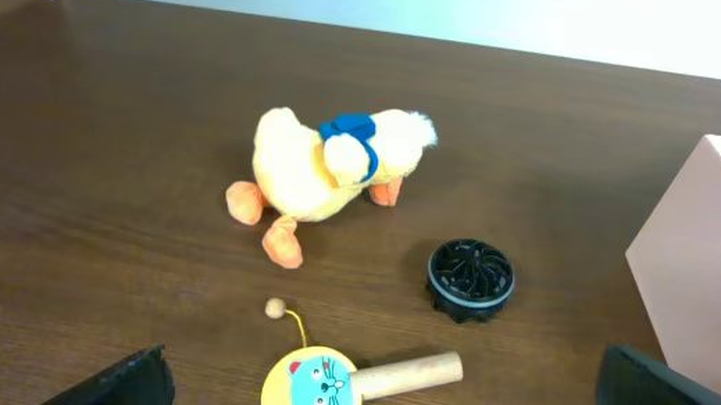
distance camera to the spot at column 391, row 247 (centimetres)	31
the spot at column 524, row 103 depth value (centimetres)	47
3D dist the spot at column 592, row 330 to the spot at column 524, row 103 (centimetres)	28
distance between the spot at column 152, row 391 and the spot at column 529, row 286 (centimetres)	25
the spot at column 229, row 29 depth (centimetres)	57
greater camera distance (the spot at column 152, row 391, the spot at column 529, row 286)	spot at column 529, row 286
